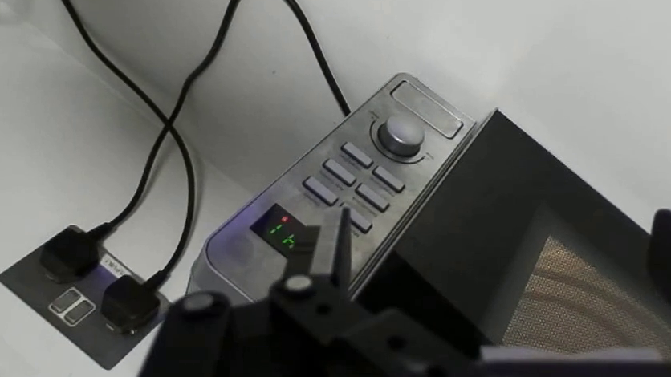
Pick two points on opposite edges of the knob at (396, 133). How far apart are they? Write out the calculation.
Real size ~ 3.2 cm
Edges: (381, 126), (420, 145)
Size in pixels = sqrt((420 - 381)**2 + (145 - 126)**2) = 43 px
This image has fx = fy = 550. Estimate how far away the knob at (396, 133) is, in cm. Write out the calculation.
Distance = focal length * real size / size in pixels = 550 * 3.2 / 43 = 40.9 cm
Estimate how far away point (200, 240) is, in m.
0.64
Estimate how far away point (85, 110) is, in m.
0.69
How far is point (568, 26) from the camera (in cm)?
38.8
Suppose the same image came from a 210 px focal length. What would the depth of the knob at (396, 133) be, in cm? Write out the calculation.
Distance = focal length * real size / size in pixels = 210 * 3.2 / 43 = 15.6 cm
